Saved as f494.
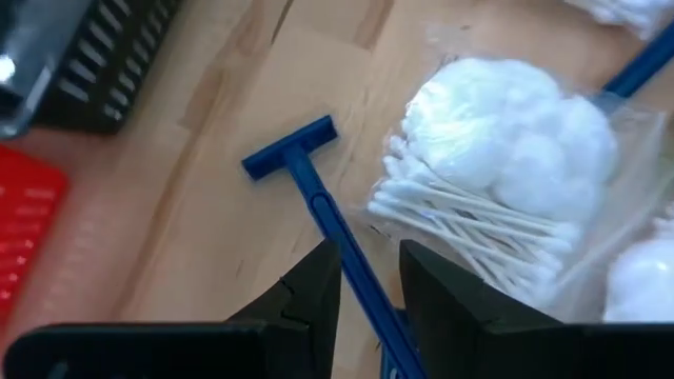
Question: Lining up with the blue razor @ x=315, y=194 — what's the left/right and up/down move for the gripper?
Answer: Left: 0.8 inches and up: 0.4 inches

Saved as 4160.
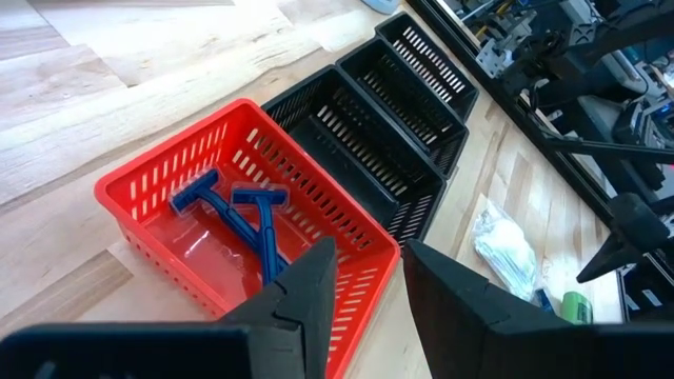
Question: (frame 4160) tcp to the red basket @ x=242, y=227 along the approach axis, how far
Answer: ~4.2 inches

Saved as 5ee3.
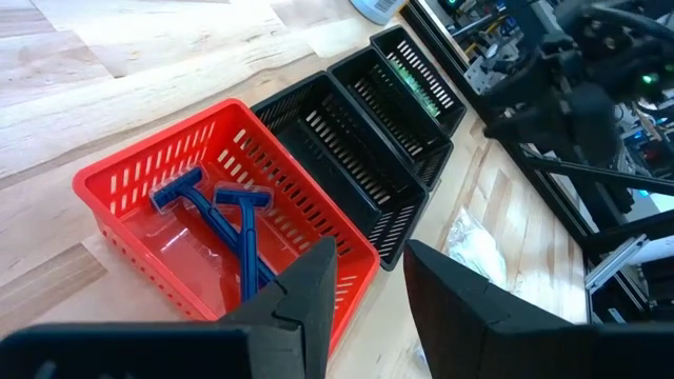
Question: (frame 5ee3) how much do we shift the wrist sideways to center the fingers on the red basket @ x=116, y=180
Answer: Left: 4.9 inches

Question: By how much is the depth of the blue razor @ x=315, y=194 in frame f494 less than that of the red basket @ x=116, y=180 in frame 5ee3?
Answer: 1.6 inches

